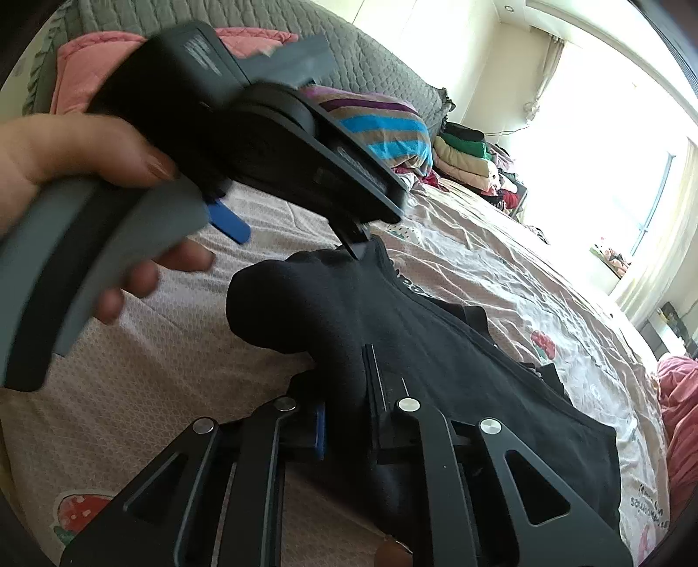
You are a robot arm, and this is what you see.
Q: I need to know which is nearer the camera, the striped pillow at (380, 127) or the black garment at (436, 349). Tell me briefly.
A: The black garment.
Q: Is the camera more than 3 cm away from the spot at pixel (391, 404)? (yes/no)
A: Yes.
Q: How much distance separates the camera from the spot at pixel (469, 390) (cm)? Tell me briefly.
A: Somewhere near 17.7 cm.
Q: Next: the spot at pixel (504, 206) or the spot at pixel (393, 85), which is closer to the camera? Answer in a sentence.
A: The nearer one is the spot at pixel (393, 85).
Q: Find the distance between the spot at pixel (416, 207) and the camera. I need it in cm. Tell me briefly.
A: 57.1 cm from the camera.
